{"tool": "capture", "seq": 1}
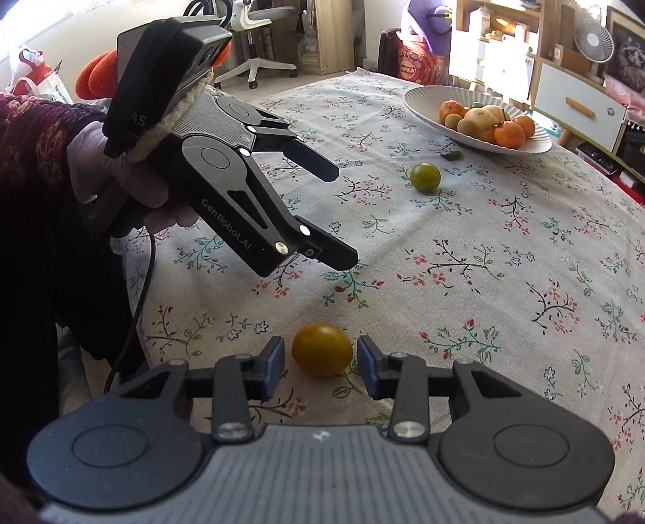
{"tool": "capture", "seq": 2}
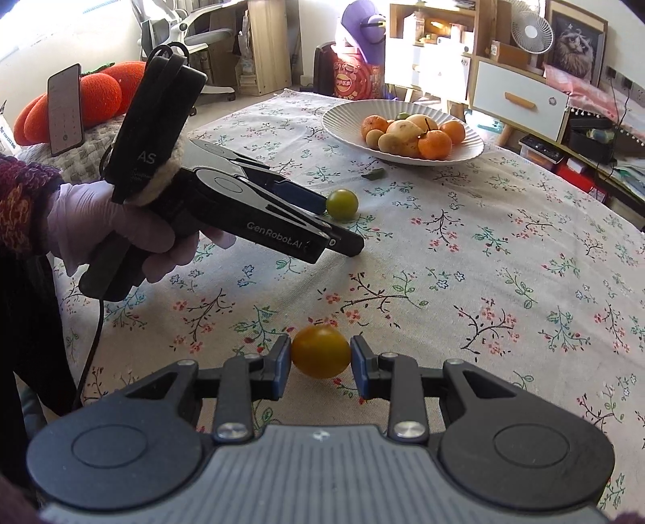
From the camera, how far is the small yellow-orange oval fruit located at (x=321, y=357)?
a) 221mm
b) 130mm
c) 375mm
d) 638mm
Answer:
b) 130mm
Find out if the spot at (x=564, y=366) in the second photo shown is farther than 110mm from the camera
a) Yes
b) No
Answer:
a) Yes
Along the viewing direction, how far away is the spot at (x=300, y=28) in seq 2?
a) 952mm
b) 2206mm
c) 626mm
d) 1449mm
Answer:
d) 1449mm
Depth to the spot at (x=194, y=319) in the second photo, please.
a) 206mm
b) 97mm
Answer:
a) 206mm
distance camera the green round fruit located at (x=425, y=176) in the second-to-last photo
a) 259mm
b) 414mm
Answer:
a) 259mm
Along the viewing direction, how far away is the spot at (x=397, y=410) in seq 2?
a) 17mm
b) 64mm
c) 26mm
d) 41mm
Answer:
b) 64mm
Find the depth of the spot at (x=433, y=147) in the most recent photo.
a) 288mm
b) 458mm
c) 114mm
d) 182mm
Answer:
a) 288mm
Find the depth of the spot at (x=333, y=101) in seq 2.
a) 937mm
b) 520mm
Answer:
b) 520mm
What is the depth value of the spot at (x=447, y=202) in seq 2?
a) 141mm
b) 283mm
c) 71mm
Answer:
b) 283mm
